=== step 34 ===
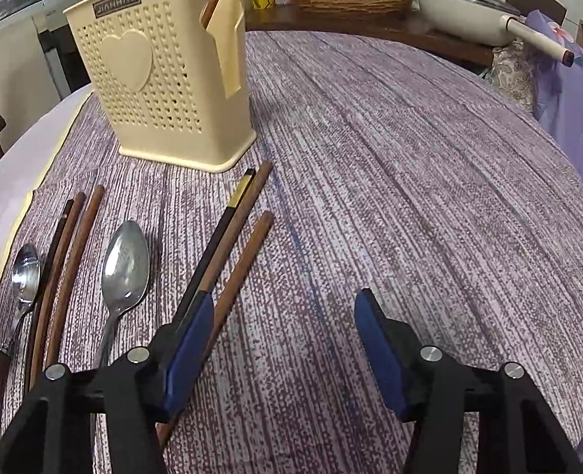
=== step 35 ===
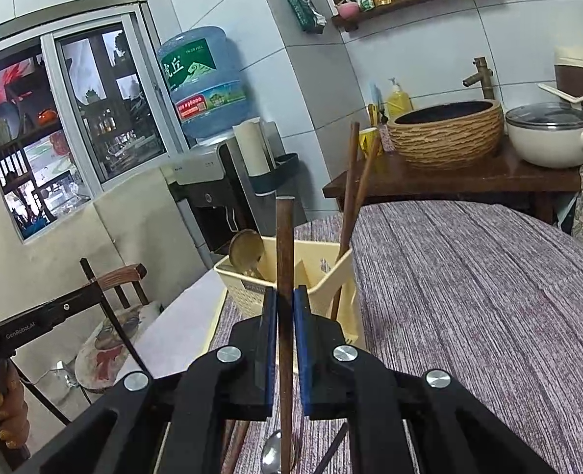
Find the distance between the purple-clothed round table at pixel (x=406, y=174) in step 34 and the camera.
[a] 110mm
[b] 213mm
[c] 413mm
[b]
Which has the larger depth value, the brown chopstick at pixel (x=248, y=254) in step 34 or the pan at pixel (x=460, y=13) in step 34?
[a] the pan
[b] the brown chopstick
[a]
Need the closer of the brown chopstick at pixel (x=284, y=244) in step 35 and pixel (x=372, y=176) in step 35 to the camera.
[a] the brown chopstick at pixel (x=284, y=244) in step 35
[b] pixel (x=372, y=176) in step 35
[a]
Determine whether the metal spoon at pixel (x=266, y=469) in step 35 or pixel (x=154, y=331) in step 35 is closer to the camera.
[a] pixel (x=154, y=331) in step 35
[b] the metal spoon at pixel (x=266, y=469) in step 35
[b]
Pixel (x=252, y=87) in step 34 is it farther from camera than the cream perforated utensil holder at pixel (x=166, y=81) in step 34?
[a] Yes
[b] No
[a]
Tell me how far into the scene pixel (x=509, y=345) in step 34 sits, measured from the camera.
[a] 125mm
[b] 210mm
[a]
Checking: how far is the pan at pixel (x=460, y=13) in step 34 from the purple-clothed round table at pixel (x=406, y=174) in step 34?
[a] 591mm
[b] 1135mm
[a]
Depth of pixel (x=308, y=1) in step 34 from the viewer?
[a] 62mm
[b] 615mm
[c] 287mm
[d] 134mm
[b]
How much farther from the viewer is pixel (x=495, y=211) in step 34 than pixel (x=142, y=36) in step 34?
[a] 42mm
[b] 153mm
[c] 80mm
[a]
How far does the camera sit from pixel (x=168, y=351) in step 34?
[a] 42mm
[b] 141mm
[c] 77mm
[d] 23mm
[c]
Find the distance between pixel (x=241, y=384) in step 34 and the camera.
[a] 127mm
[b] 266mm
[a]
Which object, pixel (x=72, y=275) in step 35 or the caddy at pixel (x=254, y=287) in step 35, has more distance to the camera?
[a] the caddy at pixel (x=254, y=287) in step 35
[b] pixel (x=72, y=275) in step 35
[b]
